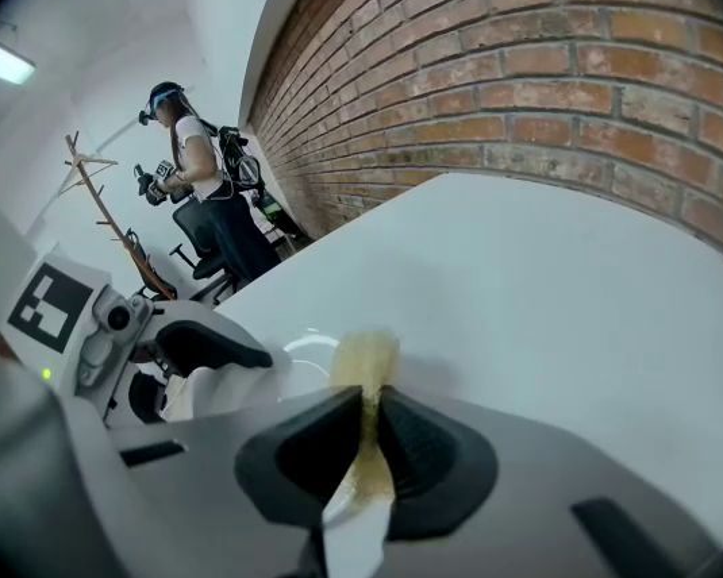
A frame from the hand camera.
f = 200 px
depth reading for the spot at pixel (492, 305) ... 15 centimeters
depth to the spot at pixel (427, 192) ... 37 centimeters
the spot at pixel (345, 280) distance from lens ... 24 centimeters
